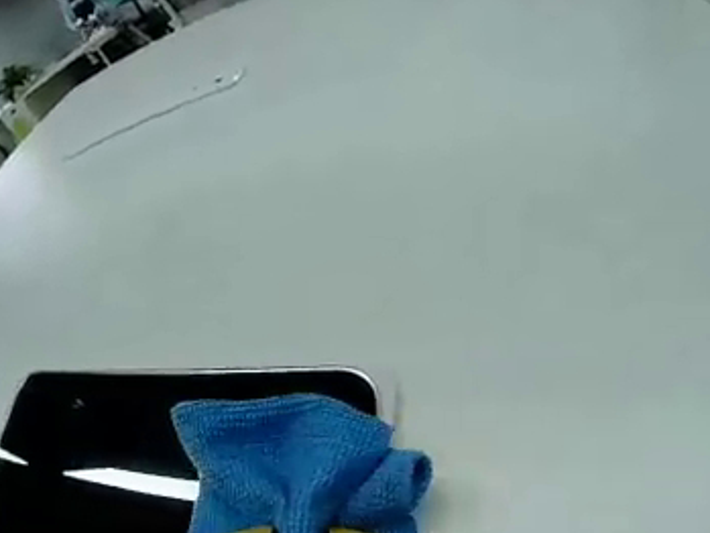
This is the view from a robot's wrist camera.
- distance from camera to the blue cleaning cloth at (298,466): 4.1 in
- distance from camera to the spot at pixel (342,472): 3.9 in
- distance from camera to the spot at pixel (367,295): 7.3 in
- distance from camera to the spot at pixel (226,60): 19.9 in
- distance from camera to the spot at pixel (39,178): 19.1 in
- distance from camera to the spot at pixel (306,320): 7.2 in
